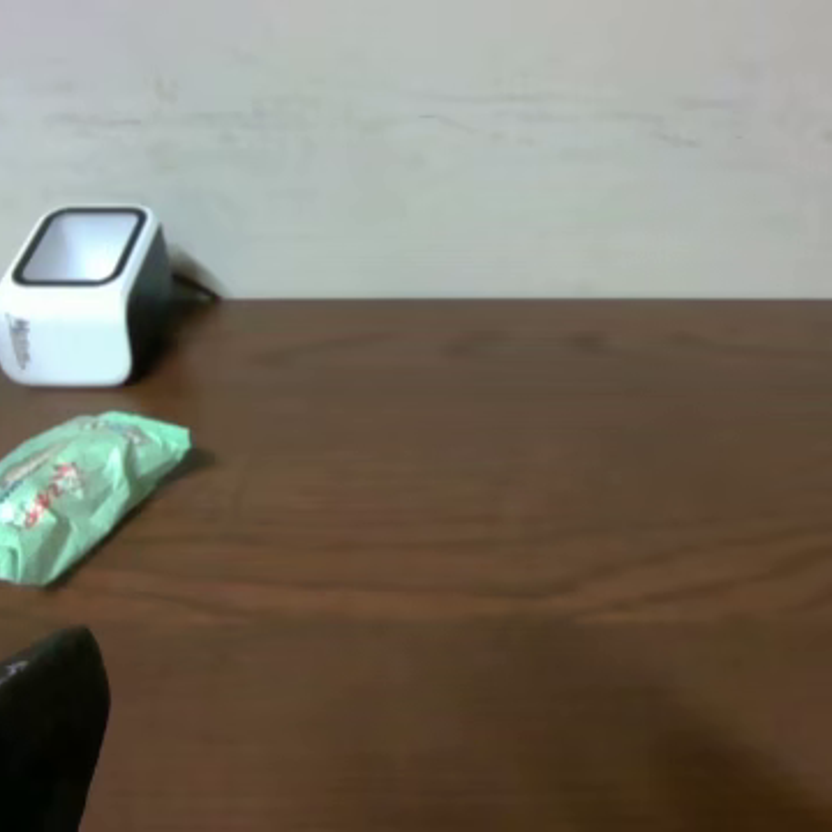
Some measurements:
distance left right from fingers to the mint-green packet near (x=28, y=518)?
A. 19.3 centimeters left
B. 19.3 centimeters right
A

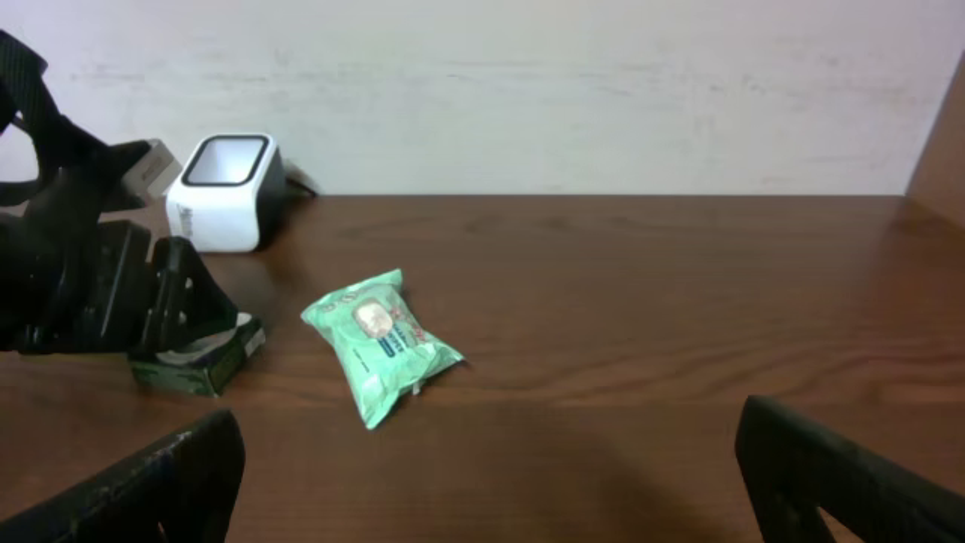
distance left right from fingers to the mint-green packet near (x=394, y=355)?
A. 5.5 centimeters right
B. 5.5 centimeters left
B

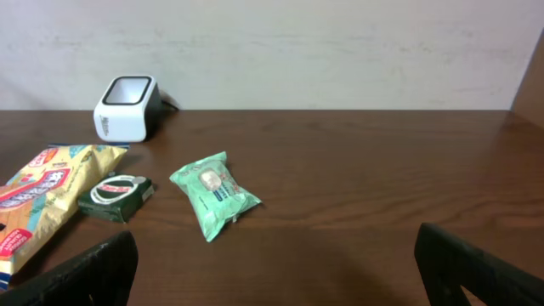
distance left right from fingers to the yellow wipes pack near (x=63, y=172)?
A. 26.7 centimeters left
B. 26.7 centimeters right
A

